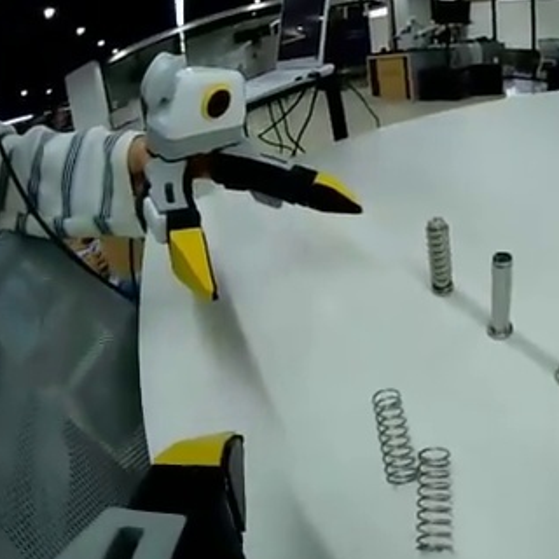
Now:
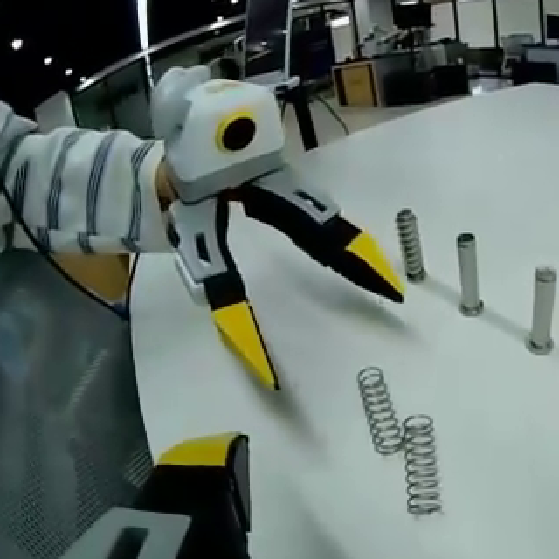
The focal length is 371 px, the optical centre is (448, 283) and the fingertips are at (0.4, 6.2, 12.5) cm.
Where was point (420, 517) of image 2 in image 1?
[428, 555]
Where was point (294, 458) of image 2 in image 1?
[299, 470]
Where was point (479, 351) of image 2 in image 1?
[504, 377]
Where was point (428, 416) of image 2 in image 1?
[446, 449]
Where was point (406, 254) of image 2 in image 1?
[434, 265]
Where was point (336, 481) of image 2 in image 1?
[342, 498]
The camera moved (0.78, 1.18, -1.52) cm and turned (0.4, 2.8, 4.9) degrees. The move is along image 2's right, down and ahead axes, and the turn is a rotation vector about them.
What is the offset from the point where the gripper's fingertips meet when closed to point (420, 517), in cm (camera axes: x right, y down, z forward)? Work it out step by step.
Same point in image 1: (428, 555)
Lens distortion: too large to triangulate
Estimated depth ≈ 14.9 cm
Right of the camera ≈ -1.3 cm
Down from the camera ≈ 11.0 cm
Offset = (right, down, depth) − fingertips = (-1.3, 11.0, 14.9) − (0.4, 6.2, 12.5) = (-1.7, 4.8, 2.4) cm
Is that point where the fingertips would close? no
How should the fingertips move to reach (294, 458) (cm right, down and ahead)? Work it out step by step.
Same point in image 1: (299, 470)
Lens distortion: too large to triangulate
Estimated depth ≈ 17.7 cm
Right of the camera ≈ -8.6 cm
Down from the camera ≈ 9.7 cm
Offset = (right, down, depth) − fingertips = (-8.6, 9.7, 17.7) − (0.4, 6.2, 12.5) = (-9.0, 3.5, 5.2) cm
Is that point where the fingertips would close? no
